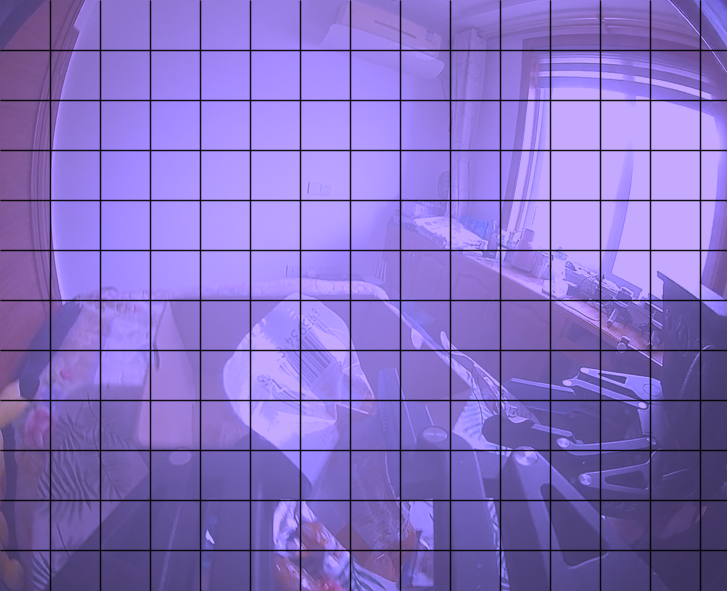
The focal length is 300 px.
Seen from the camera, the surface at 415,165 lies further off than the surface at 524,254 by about 0.65 meters.
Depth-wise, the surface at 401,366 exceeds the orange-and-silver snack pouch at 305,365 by 0.30 meters.
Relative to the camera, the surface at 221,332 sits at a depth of 0.37 meters.
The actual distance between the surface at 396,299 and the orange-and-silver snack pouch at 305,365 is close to 2.01 meters.
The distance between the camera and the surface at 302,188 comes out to 1.89 meters.
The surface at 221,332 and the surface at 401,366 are 0.25 meters apart.
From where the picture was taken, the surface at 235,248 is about 1.86 meters away.
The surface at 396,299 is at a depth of 2.08 meters.
